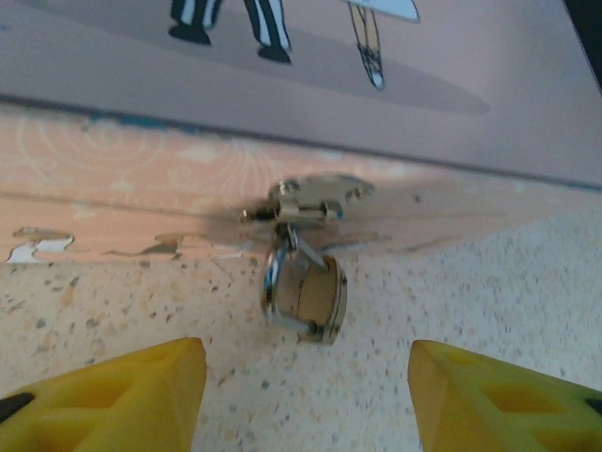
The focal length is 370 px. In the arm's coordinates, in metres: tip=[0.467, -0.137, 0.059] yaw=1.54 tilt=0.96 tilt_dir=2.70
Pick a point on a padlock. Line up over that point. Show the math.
Padlock: at (304, 292)
Where the gripper would land: (243, 362)
Error right in the picture ≈ 0.014 m
Error up in the picture ≈ 0.023 m
Picture right, in the arm's axes = (cos(yaw), sin(yaw)) = (cos(1.54), sin(1.54)) = (0.031, 1.000)
Picture up, in the arm's axes = (-sin(yaw), cos(yaw)) = (-1.000, 0.031)
Move = error right · picture right + error up · picture up = 0.014 · (0.031, 1.000) + 0.023 · (-1.000, 0.031) = (-0.023, 0.015) m
Target = tip + move = (0.467, -0.137) + (-0.023, 0.015) = (0.444, -0.122) m
Distance to move = √((-0.023)² + 0.015²) = 0.027 m
Already lined up (within 0.02 m)? 0.027 ≥ 0.02, so no
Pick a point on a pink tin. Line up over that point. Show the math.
Pink tin: at (470, 94)
Where the gripper would land: (243, 362)
Error right in the picture ≈ 0.024 m
Error up in the picture ≈ 0.062 m
Picture right, in the arm's axes = (cos(yaw), sin(yaw)) = (cos(1.54), sin(1.54)) = (0.031, 1.000)
Picture up, in the arm's axes = (-sin(yaw), cos(yaw)) = (-1.000, 0.031)
Move = error right · picture right + error up · picture up = 0.024 · (0.031, 1.000) + 0.062 · (-1.000, 0.031) = (-0.061, 0.026) m
Target = tip + move = (0.467, -0.137) + (-0.061, 0.026) = (0.406, -0.111) m
Distance to move = √((-0.061)² + 0.026²) = 0.066 m
Already lined up (within 0.02 m)? 0.066 ≥ 0.02, so no
